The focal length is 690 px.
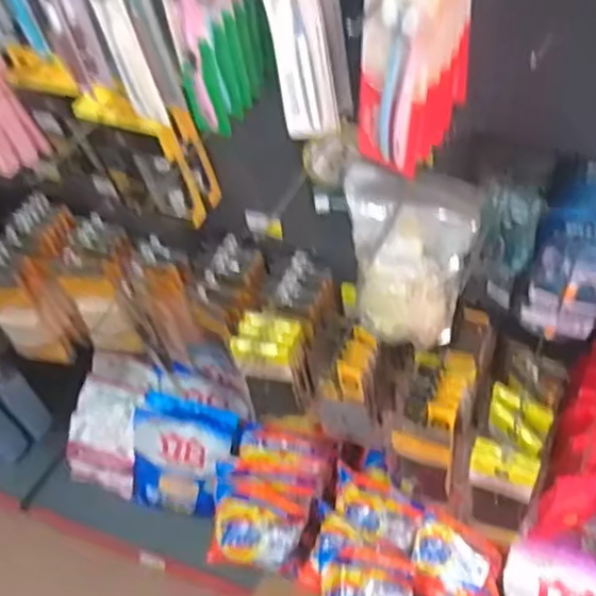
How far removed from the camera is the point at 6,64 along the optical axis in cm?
104.9

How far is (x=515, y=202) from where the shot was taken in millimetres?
744

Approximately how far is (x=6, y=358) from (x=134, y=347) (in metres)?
0.239

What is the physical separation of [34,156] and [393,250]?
2.103 ft

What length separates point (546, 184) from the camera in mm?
762

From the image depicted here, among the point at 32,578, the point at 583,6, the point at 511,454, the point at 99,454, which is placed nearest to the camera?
the point at 583,6

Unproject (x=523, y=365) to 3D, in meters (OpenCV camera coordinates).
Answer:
(0.315, 0.094, 0.925)

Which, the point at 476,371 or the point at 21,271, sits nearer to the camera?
the point at 476,371

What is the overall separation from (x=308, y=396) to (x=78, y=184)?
0.526 metres

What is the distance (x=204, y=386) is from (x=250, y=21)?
806 millimetres

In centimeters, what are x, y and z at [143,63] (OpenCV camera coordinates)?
(-16.6, -25.7, 81.5)

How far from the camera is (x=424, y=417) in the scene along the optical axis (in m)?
0.930

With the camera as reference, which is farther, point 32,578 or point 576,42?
point 32,578

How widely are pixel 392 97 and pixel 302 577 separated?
0.927 meters

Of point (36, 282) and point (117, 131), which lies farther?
point (36, 282)

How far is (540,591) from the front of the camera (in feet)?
3.557

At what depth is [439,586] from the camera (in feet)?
3.907

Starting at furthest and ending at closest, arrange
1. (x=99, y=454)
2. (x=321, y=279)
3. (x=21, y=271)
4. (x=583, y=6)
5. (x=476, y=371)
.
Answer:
(x=99, y=454)
(x=21, y=271)
(x=321, y=279)
(x=476, y=371)
(x=583, y=6)

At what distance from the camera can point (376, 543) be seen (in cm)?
121.9

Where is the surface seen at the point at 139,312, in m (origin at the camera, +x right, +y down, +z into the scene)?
(-0.251, 0.027, 1.167)

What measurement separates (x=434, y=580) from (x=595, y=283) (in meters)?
0.721

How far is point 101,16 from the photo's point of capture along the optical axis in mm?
781

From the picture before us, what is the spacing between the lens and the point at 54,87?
1.025 m
